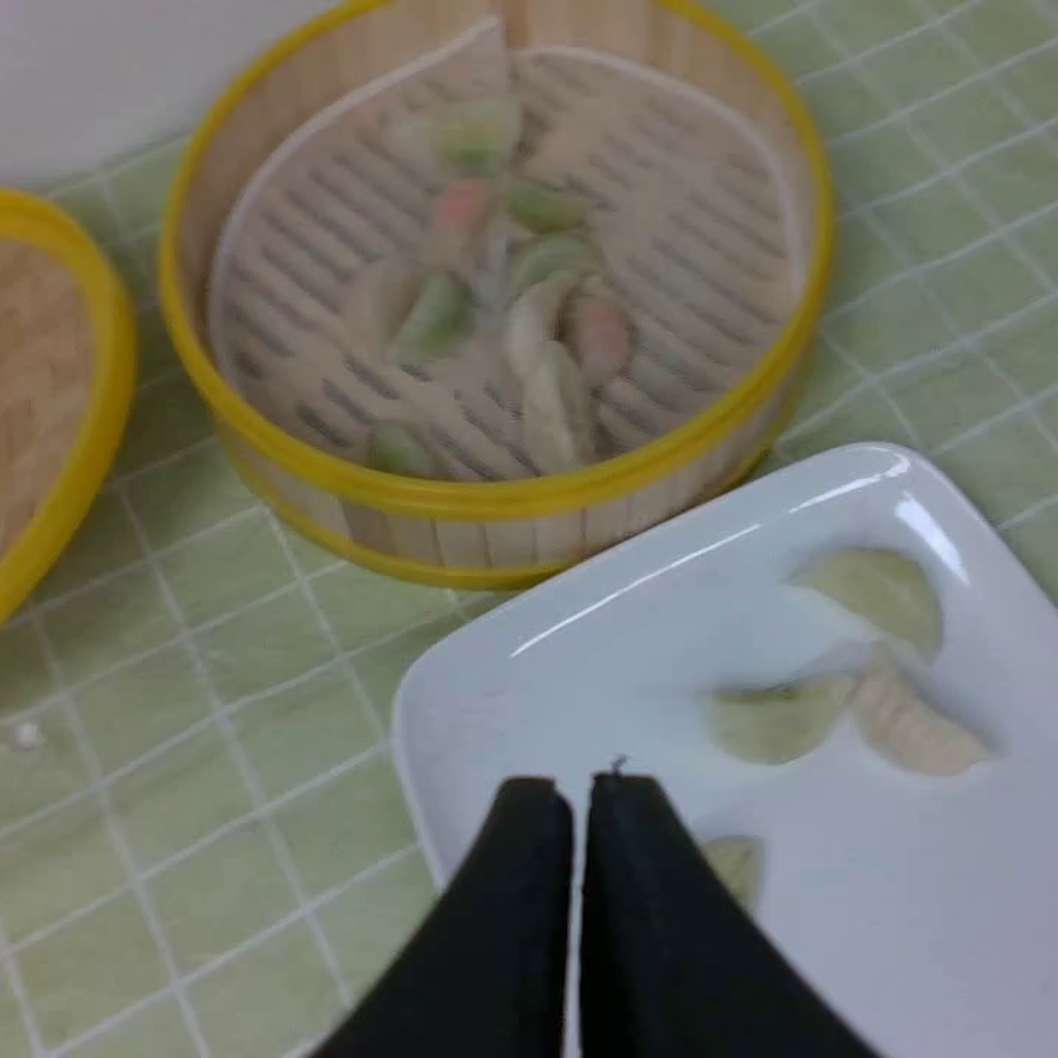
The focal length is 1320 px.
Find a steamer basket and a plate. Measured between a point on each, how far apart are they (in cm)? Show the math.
Steamer basket: at (466, 534), depth ≈ 46.9 cm
Plate: at (1008, 905), depth ≈ 44.6 cm
Offset across the image ≈ 22.2 cm
Depth offset = 46.9 − 44.6 = 2.3 cm
Straight-line distance = √(offset across the image² + depth offset²) = √(22.2² + 2.3²) = 22.3 cm
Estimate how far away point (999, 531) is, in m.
0.516
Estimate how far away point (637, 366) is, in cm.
52.5
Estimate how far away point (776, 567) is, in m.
0.504
